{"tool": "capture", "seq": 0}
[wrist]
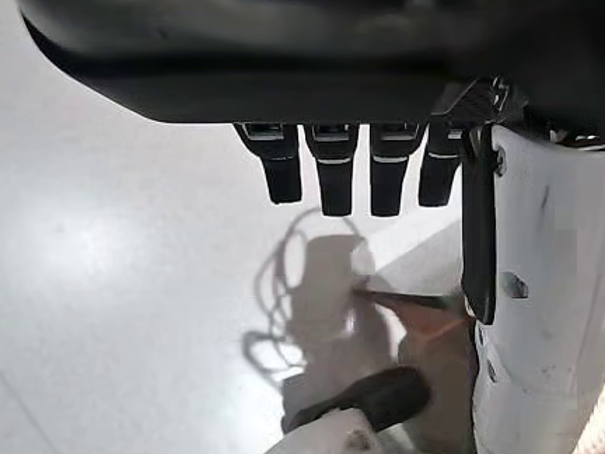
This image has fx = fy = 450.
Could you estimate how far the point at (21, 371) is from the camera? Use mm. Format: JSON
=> {"value_mm": 575}
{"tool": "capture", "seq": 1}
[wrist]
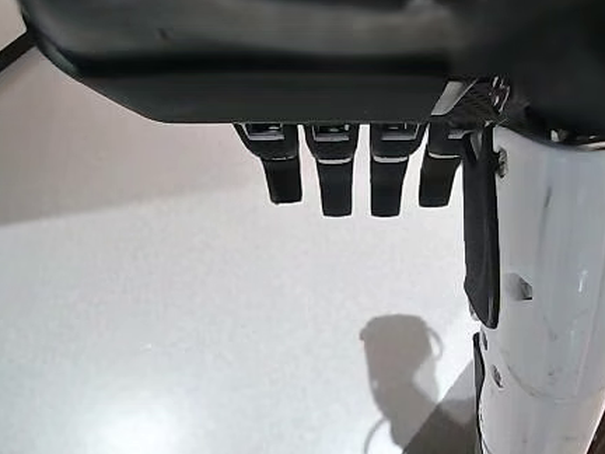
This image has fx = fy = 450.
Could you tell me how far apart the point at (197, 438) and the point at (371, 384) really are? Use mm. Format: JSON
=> {"value_mm": 227}
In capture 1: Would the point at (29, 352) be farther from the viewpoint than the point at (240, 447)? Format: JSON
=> {"value": true}
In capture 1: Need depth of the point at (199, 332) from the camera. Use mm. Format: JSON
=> {"value_mm": 642}
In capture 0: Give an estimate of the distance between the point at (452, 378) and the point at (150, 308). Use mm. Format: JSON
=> {"value_mm": 386}
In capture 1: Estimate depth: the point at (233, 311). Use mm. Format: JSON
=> {"value_mm": 645}
